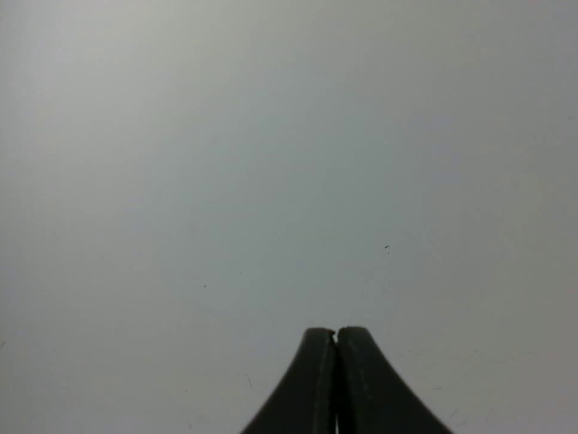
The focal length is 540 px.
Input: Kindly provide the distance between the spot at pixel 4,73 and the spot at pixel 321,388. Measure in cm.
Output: 74.0 cm
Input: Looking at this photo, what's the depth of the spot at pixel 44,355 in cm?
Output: 69.5 cm
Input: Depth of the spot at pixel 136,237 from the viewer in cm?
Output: 65.5 cm
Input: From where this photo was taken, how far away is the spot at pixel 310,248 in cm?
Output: 59.2 cm
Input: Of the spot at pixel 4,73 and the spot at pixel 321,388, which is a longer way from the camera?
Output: the spot at pixel 4,73
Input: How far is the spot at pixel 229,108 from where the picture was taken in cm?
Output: 61.7 cm
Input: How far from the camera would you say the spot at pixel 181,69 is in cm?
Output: 63.4 cm
